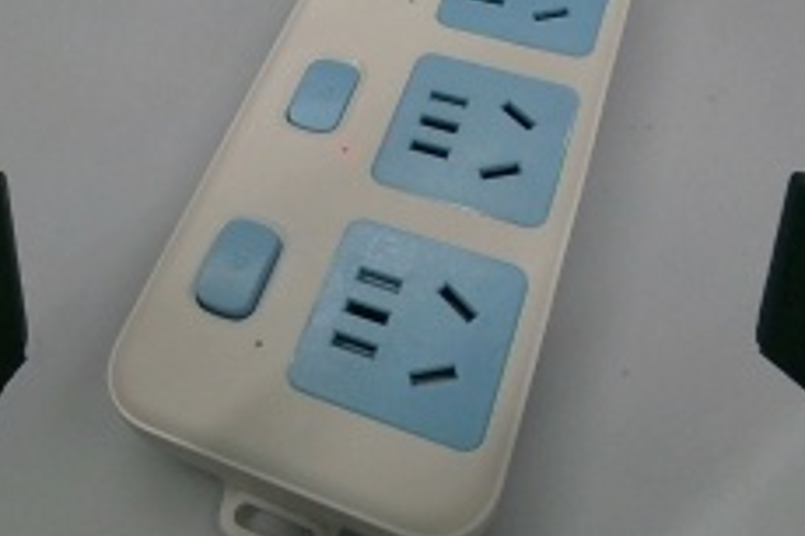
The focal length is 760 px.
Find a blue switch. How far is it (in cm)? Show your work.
Pixel: (239, 260)
Opposite edges: (215, 313), (259, 225)
Apparent size = √((259 − 215)² + (313 − 225)²) = 98 px
Actual size ≈ 1.8 cm
Depth = focal length × actual size / apparent size = 760 × 1.8 / 98 = 14.0 cm
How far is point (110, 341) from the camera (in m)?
0.166
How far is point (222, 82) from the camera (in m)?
0.201
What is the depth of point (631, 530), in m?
0.140
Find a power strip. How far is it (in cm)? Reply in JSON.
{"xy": [327, 348], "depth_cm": 13.2}
